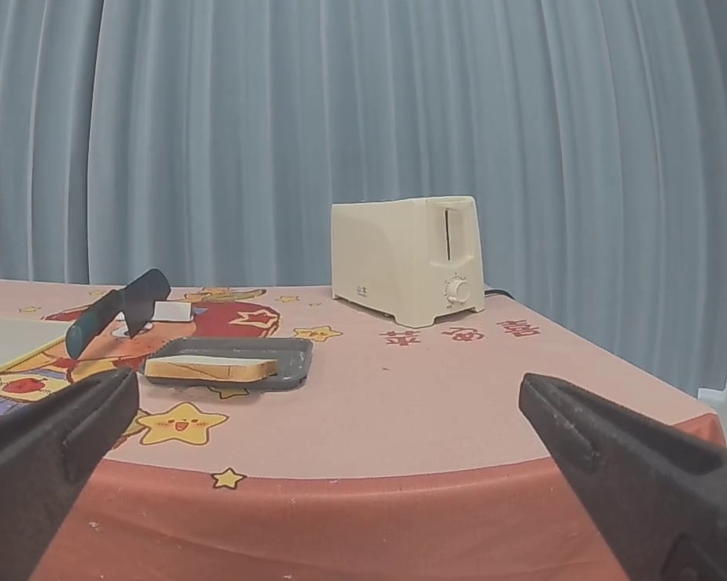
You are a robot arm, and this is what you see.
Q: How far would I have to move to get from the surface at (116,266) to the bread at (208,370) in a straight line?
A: 115.5 cm
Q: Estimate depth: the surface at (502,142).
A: 123.1 cm
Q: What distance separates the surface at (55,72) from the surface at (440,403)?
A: 159.6 cm
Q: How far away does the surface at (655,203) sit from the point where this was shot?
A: 130.4 cm
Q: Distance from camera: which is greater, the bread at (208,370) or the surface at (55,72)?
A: the surface at (55,72)
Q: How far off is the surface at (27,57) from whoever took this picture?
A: 105.4 cm
